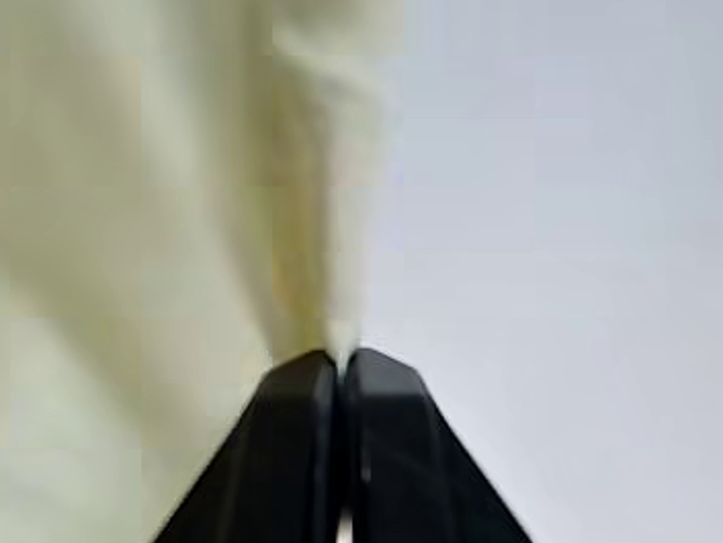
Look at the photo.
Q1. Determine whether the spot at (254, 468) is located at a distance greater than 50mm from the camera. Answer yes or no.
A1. Yes.

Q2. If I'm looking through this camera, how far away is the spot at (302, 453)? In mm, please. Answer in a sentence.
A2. Judging by eye, the spot at (302, 453) is 66mm from the camera.

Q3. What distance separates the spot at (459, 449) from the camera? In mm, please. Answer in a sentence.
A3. The spot at (459, 449) lies at roughly 69mm from the camera.

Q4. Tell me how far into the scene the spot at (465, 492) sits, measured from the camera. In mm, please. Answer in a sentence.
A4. The camera sees the spot at (465, 492) at a depth of 64mm.

